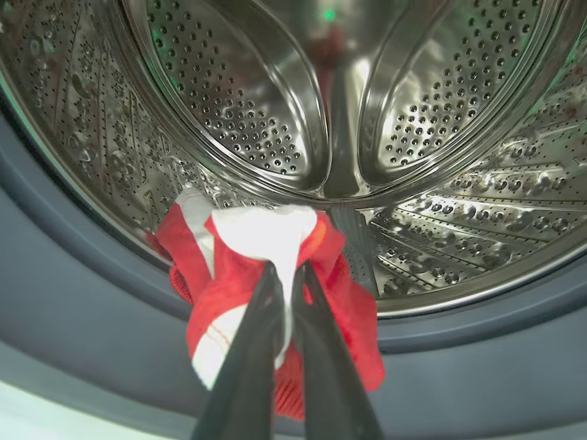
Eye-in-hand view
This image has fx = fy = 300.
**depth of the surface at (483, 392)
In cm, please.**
15.5 cm

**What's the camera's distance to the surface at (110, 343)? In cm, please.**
13.9 cm

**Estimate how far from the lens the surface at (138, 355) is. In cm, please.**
14.5 cm

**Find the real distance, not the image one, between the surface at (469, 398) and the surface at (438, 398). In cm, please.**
1.6 cm

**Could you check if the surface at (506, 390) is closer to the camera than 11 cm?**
no

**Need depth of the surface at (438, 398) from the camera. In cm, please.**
16.5 cm

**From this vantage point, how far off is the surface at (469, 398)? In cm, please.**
15.6 cm

